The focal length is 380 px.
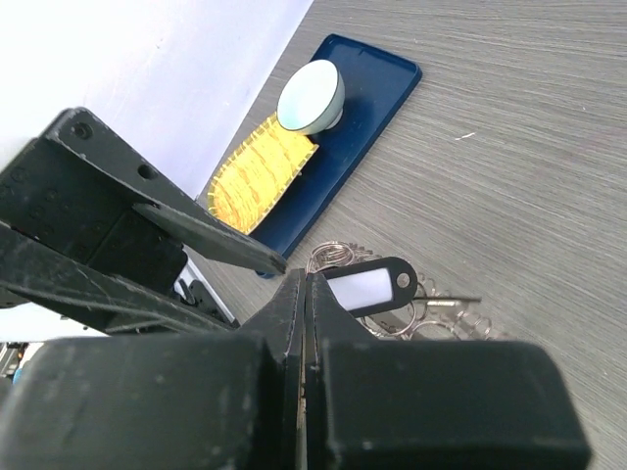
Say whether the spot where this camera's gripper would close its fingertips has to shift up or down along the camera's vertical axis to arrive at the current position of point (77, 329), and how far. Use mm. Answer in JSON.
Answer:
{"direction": "down", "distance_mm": 98}

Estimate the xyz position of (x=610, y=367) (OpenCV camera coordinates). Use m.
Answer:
(0.231, 0.104, 0.296)

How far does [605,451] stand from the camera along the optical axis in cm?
28.5

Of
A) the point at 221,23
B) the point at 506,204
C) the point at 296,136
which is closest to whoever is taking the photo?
the point at 506,204

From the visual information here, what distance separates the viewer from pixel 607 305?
309mm

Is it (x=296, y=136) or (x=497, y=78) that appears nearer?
(x=497, y=78)

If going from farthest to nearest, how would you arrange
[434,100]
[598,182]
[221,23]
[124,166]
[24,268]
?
[221,23] → [434,100] → [598,182] → [124,166] → [24,268]

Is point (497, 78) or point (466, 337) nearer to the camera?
point (466, 337)

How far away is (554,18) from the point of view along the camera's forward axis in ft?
1.328

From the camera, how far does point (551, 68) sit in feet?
1.286

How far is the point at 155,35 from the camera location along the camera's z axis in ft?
2.047

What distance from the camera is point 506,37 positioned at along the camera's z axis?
1.422 ft

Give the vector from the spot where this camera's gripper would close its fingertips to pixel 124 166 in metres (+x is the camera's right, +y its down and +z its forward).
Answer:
(-0.088, -0.050, 0.034)

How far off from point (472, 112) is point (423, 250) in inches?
6.60

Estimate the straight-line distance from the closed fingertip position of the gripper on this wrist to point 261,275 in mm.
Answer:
412

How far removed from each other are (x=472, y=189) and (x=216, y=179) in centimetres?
42.1

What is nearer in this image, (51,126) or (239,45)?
(51,126)

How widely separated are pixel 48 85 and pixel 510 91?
0.639 m

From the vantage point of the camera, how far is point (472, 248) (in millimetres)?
389

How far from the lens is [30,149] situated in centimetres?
17.0

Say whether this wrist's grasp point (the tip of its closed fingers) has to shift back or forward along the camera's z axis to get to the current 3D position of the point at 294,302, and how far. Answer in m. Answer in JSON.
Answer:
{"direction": "back", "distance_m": 0.041}

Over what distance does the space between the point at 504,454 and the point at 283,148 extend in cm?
58.5

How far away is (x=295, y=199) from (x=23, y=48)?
1.441 feet

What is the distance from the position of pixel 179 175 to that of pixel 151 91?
0.546 ft

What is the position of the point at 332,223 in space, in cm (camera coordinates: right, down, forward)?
(2.4, -1.4, 51.4)

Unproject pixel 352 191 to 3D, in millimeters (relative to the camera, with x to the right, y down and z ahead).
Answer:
(49, -57, 509)

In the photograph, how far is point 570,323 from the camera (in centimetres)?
32.0
